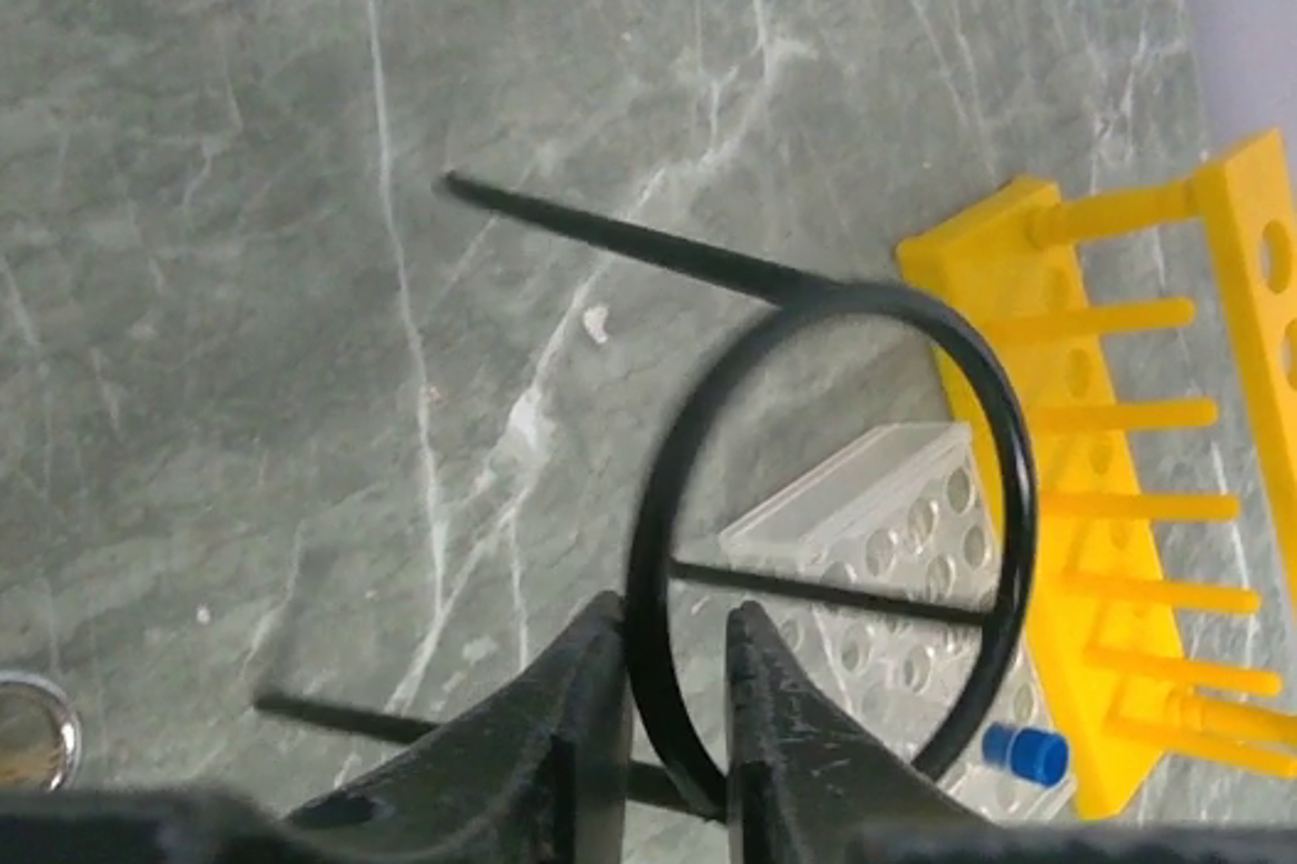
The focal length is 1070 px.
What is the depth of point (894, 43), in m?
0.342
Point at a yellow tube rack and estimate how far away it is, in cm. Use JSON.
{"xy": [1143, 705], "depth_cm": 40.9}
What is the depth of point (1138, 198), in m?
0.333
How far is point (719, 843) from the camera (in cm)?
30.0
